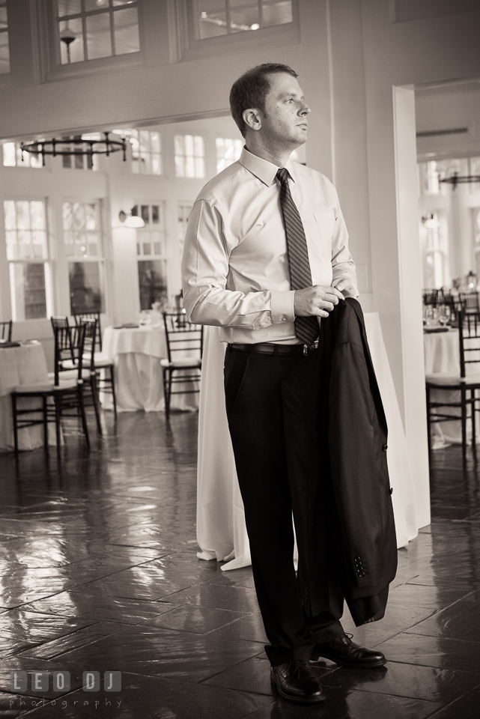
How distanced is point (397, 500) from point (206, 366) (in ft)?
3.59

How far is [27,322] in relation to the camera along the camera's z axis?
11508 mm

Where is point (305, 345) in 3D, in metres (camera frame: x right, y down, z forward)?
(0.19, -0.04, 2.50)

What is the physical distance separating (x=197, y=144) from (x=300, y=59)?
9703 mm

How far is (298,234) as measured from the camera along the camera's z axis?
99.3 inches

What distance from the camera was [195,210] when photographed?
2.54 meters

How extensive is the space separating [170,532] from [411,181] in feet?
7.27

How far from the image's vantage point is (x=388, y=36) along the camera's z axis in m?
4.33

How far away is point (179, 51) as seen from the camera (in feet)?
15.8

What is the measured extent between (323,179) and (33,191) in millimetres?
9482

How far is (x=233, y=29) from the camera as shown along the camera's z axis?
470cm

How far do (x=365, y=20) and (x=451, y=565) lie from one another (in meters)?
2.66

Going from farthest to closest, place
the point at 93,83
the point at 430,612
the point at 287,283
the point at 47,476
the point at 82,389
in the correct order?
1. the point at 82,389
2. the point at 47,476
3. the point at 93,83
4. the point at 430,612
5. the point at 287,283

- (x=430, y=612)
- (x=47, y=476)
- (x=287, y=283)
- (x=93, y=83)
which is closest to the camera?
(x=287, y=283)

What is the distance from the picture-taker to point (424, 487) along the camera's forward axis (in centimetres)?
454

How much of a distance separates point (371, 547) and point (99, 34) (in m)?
3.81

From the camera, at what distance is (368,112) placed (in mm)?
4441

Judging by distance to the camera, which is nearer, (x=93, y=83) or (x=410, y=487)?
(x=410, y=487)

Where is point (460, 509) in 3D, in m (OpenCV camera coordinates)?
(1.21, 0.82, 4.80)

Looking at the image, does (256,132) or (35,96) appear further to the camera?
(35,96)

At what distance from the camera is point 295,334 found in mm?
2514

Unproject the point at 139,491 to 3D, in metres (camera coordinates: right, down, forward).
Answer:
(-0.64, 0.84, 5.59)
